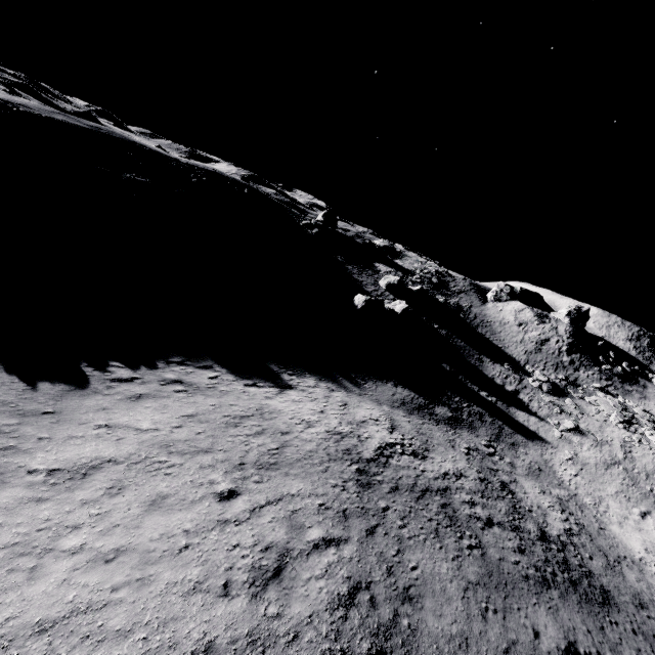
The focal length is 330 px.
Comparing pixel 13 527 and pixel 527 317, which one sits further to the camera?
pixel 527 317

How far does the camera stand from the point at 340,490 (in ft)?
41.6

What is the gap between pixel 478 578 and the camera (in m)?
11.7

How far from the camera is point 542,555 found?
48.9ft

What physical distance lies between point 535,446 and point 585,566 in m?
12.4

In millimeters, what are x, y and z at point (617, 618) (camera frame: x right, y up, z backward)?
(11856, -11898, -13383)

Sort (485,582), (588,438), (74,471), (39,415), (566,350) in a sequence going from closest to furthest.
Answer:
1. (74,471)
2. (39,415)
3. (485,582)
4. (588,438)
5. (566,350)

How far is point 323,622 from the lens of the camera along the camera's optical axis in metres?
8.21

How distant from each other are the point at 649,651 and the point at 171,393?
21382 millimetres

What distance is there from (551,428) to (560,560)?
1706cm

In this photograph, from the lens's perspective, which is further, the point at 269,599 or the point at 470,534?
the point at 470,534

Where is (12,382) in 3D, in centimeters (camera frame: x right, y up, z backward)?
(-1078, -188, -1122)

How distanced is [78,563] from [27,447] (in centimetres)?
412

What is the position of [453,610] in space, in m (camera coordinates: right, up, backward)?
(3.89, -8.70, -10.07)

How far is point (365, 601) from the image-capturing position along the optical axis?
912 centimetres

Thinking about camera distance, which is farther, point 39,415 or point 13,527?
point 39,415

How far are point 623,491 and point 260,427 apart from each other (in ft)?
93.5

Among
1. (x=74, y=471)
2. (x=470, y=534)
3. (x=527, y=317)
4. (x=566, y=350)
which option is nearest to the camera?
(x=74, y=471)

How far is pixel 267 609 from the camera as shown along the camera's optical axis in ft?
26.2

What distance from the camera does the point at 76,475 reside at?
365 inches

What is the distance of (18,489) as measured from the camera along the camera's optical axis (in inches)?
330

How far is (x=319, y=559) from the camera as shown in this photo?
973 cm

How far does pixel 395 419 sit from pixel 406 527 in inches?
358
